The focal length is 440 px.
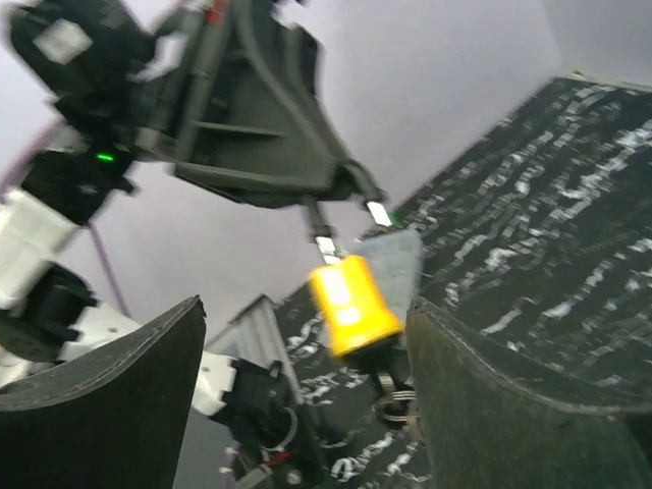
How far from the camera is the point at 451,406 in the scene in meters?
0.100

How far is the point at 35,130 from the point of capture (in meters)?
0.634

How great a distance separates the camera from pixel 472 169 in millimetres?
799

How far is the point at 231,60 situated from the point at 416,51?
2.085 feet

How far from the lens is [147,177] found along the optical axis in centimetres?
72.6

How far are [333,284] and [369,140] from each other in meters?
0.686

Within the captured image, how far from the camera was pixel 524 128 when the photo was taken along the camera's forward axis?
793 mm

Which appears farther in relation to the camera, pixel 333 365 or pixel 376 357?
pixel 333 365

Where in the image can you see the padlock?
(351, 307)

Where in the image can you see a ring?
[393, 398]

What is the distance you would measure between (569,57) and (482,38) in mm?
176

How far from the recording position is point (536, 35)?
822mm

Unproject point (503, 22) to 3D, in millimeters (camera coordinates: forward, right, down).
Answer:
(792, 314, -392)

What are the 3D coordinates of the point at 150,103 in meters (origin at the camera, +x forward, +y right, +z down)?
(0.259, -0.105, -0.084)

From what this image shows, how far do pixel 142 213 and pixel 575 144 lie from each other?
71.5 centimetres

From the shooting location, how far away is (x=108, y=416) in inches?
3.00

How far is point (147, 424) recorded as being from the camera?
0.309 feet

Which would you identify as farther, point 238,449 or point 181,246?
point 181,246

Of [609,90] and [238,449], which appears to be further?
[609,90]
